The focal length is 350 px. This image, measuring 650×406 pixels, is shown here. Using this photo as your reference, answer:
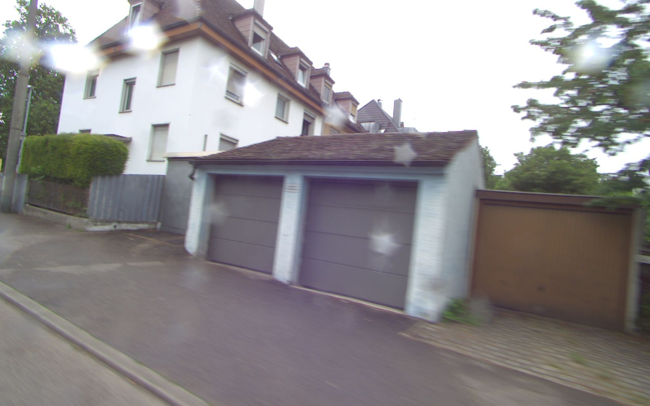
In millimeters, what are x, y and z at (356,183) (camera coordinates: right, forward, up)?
(601, 6713, 354)

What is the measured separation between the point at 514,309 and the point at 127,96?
16.4 metres

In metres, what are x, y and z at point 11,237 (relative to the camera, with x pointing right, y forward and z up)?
(-6.85, 7.59, -0.73)

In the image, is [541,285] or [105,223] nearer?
[541,285]

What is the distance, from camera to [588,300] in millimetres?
7145

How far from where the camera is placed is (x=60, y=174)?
382 inches

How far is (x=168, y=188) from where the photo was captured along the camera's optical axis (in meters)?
10.7

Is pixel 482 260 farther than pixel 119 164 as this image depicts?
No

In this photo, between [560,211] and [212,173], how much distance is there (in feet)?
25.6

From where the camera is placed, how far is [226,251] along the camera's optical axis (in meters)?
8.24

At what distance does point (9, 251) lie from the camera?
20.8 feet

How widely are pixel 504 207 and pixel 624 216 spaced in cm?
212

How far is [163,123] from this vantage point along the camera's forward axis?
13.6 metres

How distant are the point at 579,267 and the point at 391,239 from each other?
4248 mm

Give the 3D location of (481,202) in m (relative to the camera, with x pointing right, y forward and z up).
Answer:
(3.69, 8.35, 0.01)

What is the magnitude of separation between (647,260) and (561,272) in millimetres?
1510

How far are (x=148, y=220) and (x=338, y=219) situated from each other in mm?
6697

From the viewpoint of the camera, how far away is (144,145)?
1401 centimetres

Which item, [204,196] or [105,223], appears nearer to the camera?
[204,196]

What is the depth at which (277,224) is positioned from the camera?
7.58m

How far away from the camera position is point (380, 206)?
647 cm

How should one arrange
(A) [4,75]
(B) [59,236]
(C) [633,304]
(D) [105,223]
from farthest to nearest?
(A) [4,75] > (D) [105,223] > (B) [59,236] > (C) [633,304]

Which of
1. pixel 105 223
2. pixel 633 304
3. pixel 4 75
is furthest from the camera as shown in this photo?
pixel 4 75
